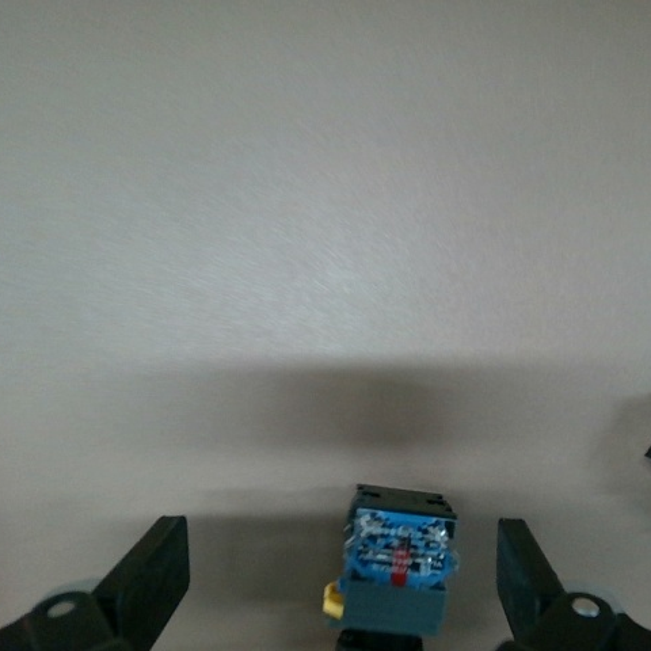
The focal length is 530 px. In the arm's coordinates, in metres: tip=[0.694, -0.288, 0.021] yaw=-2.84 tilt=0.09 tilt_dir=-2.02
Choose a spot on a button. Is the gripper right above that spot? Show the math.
Button: pixel (400, 556)
Going straight down, the gripper lands at: (344, 517)
Offset right in the picture ≈ 0.018 m
Offset up in the picture ≈ -0.010 m
Picture right, in the arm's axes = (cos(yaw), sin(yaw)) = (cos(-2.84), sin(-2.84)) = (-0.955, -0.297)
Picture up, in the arm's axes = (-sin(yaw), cos(yaw)) = (0.297, -0.955)
Move = offset right × picture right + offset up × picture up = 0.018 × (-0.955, -0.297) + (-0.010) × (0.297, -0.955) = (-0.020, 0.004) m
New position = tip + move = (0.694, -0.288) + (-0.020, 0.004) = (0.674, -0.284) m
Length of the move = √((-0.020)² + 0.004²) = 0.02040 m
Lined up (within 0.02 m)? 0.02040 ≥ 0.02, so no
